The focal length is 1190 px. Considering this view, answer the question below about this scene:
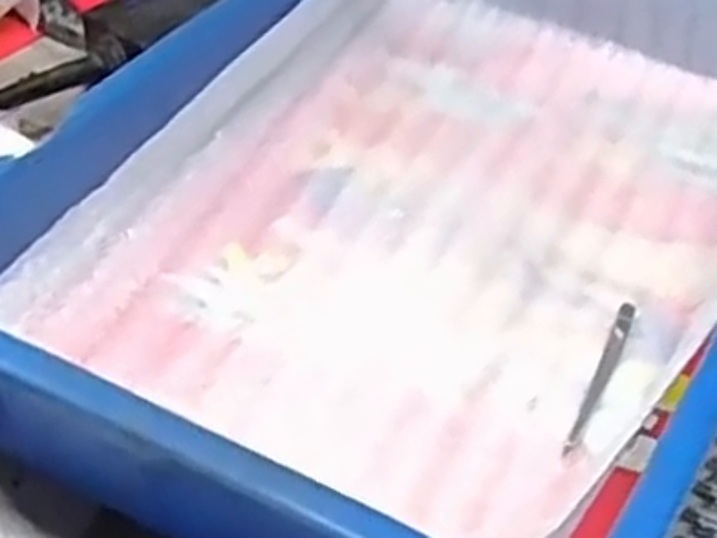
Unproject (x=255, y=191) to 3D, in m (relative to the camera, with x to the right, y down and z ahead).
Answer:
(-0.048, -0.036, 0.564)

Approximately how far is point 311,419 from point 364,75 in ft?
0.805

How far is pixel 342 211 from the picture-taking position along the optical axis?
55.3cm

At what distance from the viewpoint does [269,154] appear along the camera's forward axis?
58.1 cm

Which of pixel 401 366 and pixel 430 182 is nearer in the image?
pixel 401 366

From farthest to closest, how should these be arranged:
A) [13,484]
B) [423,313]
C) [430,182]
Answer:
[430,182] > [423,313] > [13,484]

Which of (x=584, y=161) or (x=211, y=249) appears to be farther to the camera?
(x=584, y=161)

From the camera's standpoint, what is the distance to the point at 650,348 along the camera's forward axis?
0.491 meters

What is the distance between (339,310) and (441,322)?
44 mm

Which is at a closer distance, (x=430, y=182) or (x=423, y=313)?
(x=423, y=313)

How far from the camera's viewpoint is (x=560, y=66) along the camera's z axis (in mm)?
654

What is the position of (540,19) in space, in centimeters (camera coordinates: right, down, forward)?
(10.3, -14.0, 67.5)

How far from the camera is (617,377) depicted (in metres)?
0.481

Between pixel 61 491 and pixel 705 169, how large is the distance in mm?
352

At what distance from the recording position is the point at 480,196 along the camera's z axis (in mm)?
552

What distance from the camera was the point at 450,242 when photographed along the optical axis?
526 mm

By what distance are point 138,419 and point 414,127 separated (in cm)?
28.3

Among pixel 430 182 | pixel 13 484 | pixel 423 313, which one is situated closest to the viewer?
pixel 13 484

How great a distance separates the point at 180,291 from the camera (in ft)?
1.667

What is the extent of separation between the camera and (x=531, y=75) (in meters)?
0.646

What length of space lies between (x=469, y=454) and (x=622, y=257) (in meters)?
0.141

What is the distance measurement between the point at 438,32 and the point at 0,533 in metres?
0.383

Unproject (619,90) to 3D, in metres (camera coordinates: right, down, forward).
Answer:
(0.141, -0.096, 0.646)
